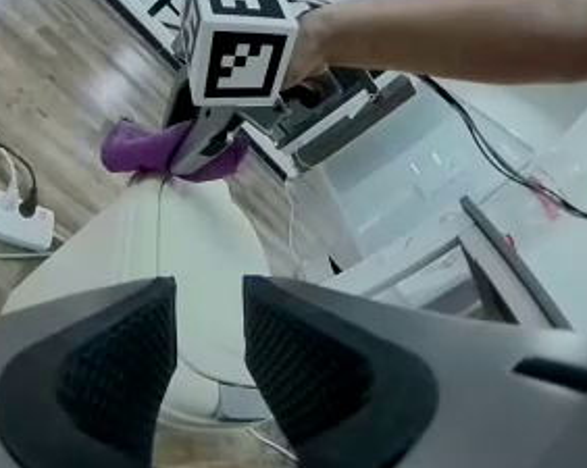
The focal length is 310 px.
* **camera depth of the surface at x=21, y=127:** 21.4 inches
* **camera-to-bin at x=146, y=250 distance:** 9.8 inches
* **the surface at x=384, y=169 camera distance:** 172.0 inches
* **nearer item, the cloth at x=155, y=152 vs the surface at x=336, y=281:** the cloth at x=155, y=152
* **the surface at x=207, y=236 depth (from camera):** 12.9 inches
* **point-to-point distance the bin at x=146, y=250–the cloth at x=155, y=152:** 4.0 inches
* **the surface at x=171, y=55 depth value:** 63.1 inches
